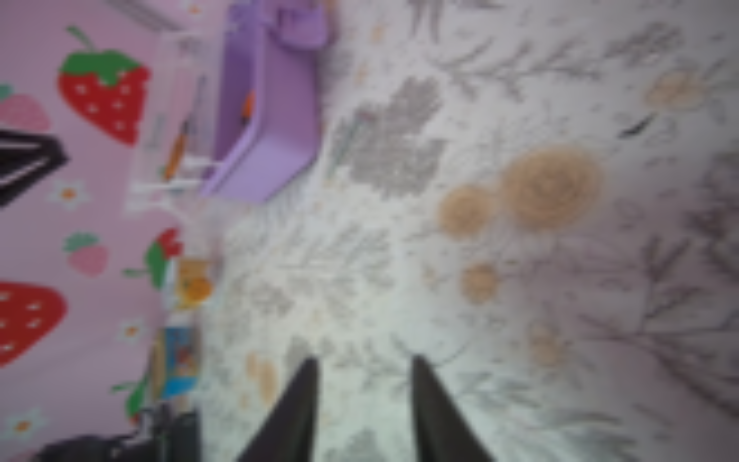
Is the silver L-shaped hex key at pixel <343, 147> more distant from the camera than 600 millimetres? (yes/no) No.
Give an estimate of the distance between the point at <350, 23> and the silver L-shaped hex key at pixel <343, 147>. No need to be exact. Best guess: 137 millimetres.
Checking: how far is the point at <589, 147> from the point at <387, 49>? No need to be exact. It's about 175 millimetres.
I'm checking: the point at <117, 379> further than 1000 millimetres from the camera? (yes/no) No.
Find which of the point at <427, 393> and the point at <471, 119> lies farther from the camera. The point at <471, 119> is further.
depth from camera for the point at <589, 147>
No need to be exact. 116 millimetres from the camera.
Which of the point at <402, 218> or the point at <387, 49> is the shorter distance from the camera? The point at <402, 218> is closer.
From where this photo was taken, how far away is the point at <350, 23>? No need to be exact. 274 millimetres.
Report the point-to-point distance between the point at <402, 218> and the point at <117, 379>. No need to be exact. Estimated: 821 millimetres.
